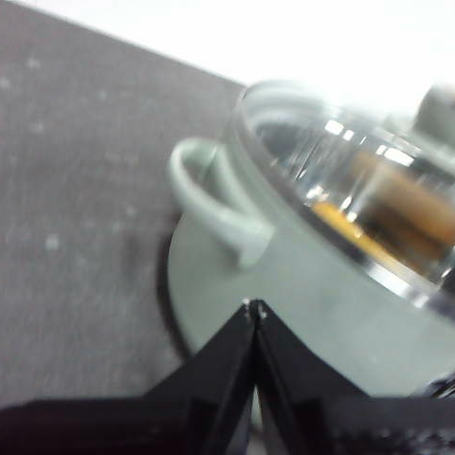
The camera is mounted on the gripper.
**Question:** In the wrist camera image, what side-to-side and up-down translation aligns the tool tip with the handle @ x=216, y=218 (mm)? Return JSON. Use signs: + is right and down.
**Answer:** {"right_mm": -17, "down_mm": -9}

**Question:** How far ahead of your fingertips is the handle @ x=216, y=218, counting only the way the gripper faces (mm)? Return JSON.
**Answer:** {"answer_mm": 66}

**Question:** Give the lateral move that would center the gripper on the steamer @ x=304, y=285. I need it in mm. Return JSON. Count right as positive.
**Answer:** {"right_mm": 23}

**Question:** Would the hand remain short of the steamer @ x=304, y=285 following a 20 mm forward move along its axis? Return JSON.
**Answer:** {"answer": true}

